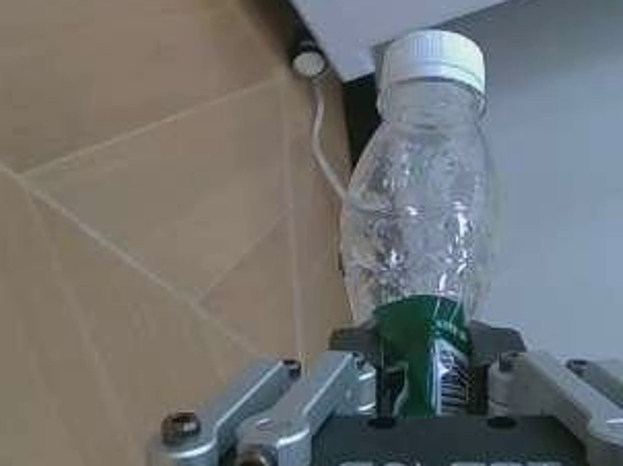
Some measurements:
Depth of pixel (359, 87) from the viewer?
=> Roughly 123.1 cm.
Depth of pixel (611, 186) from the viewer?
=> Roughly 101.1 cm.
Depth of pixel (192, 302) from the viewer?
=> Roughly 64.9 cm.
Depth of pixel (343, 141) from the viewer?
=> Roughly 119.2 cm.
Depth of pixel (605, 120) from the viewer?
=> Roughly 105.9 cm.
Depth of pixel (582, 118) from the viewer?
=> Roughly 107.4 cm.
